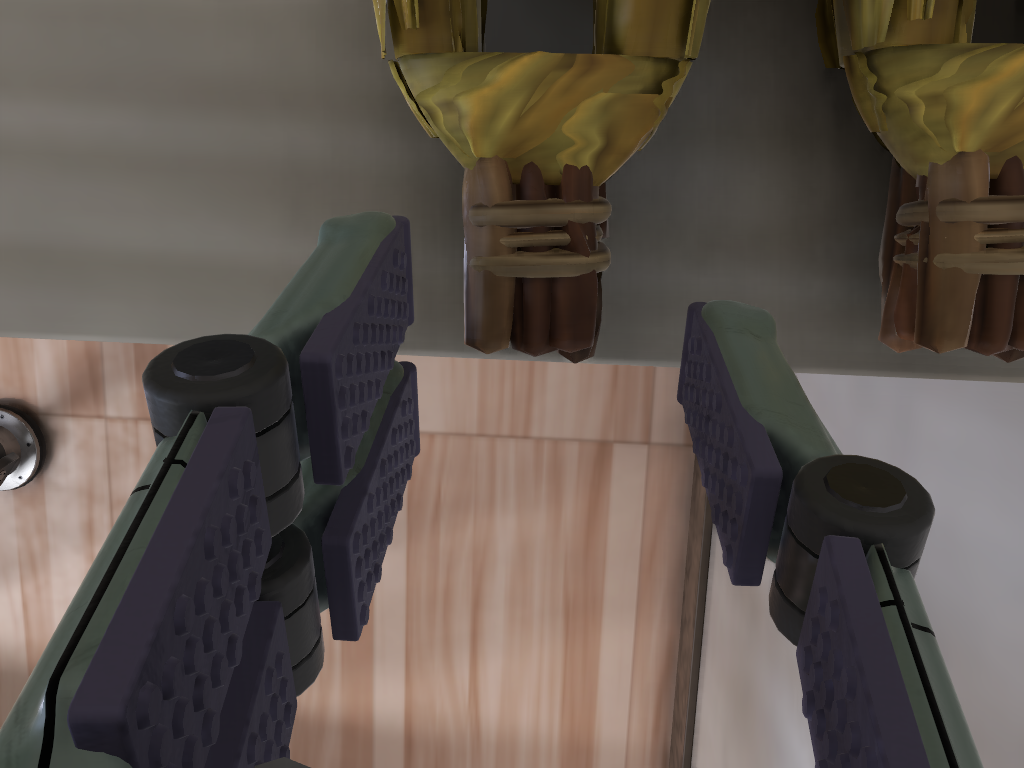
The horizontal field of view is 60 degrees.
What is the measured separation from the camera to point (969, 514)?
358 millimetres

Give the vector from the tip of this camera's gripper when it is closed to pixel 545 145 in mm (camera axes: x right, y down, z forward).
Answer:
(0, -41, 10)

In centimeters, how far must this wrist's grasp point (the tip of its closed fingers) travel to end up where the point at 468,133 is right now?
4.5

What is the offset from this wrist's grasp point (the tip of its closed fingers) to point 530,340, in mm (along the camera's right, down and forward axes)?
(-2, -10, 18)

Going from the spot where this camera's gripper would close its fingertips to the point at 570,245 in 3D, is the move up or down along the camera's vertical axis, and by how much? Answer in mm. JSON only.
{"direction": "up", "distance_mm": 25}

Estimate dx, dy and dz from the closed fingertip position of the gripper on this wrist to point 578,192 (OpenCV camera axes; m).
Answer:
(0.006, -0.034, 0.012)

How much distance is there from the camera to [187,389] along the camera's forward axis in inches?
3.47

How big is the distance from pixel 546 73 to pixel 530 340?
1.70 inches

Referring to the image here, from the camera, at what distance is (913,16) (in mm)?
133

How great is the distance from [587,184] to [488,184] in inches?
0.64

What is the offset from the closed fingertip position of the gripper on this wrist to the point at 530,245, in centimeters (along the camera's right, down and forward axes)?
(-0.2, -2.5, 1.4)

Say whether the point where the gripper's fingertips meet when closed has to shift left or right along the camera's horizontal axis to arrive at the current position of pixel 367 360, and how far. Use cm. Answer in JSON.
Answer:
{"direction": "left", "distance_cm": 2.4}

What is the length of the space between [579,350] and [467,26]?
5.7 centimetres

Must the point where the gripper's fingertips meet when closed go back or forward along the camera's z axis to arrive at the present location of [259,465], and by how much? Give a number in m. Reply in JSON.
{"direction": "back", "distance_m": 0.042}

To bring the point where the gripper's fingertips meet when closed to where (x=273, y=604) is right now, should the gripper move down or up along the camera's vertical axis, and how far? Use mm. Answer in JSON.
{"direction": "down", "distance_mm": 23}

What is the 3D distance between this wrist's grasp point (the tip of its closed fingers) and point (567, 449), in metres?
0.828

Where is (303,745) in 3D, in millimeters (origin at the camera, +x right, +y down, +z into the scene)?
(-248, 431, 1047)

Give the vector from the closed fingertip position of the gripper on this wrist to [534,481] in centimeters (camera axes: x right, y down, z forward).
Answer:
(2.0, 10.5, 83.3)

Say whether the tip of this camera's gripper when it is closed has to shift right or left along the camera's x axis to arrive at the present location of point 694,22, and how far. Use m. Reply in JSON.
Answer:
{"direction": "right", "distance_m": 0.023}

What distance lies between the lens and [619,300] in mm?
182
